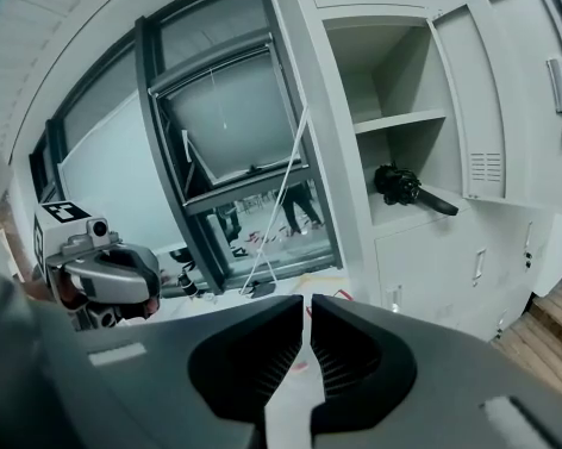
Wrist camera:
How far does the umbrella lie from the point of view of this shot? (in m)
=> 0.343
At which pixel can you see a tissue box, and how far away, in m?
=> No tissue box in this image.
